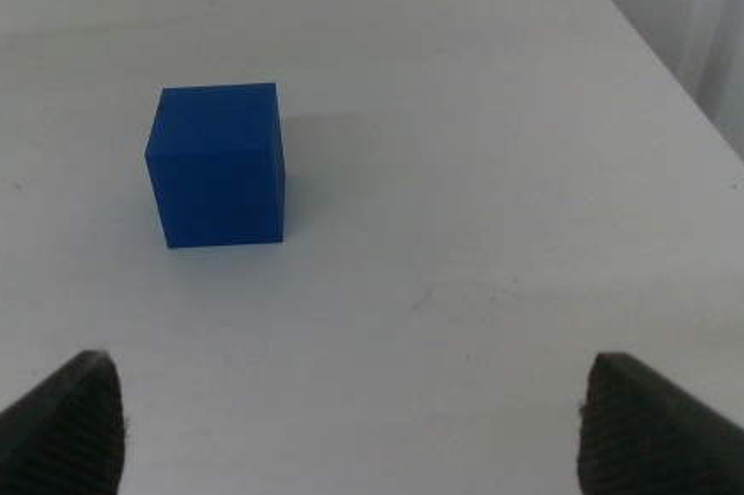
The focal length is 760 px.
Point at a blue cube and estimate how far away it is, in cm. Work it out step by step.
Position in the image: (216, 163)
Edges: (210, 87), (218, 244)
Size in the image = √((218 − 210)² + (244 − 87)²) = 157 px
True size ≈ 6.9 cm
Depth = focal length × true size / size in the image = 760 × 6.9 / 157 = 33.4 cm
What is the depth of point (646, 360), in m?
0.27
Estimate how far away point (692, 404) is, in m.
0.10
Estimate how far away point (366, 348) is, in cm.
28.4
